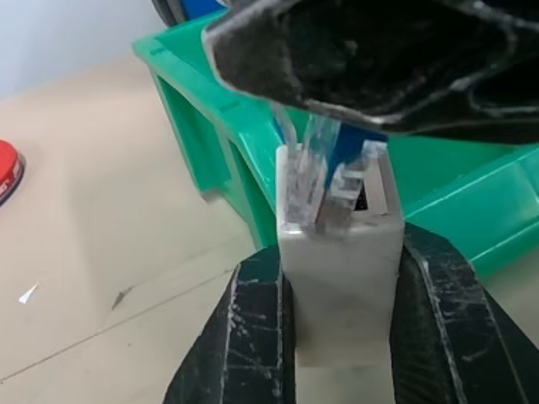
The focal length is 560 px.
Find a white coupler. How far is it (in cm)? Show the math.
Pixel: (339, 265)
Endpoints: (281, 255), (400, 255)
Span in the image = 400 − 281 = 119 px
Actual span ≈ 1.7 cm
Distance = focal length × actual span / span in the image = 560 × 1.7 / 119 = 8.0 cm
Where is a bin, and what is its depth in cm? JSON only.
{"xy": [515, 187], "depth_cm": 16.6}
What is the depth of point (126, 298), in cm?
22.4
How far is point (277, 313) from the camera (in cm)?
7.0
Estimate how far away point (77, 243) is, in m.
0.272
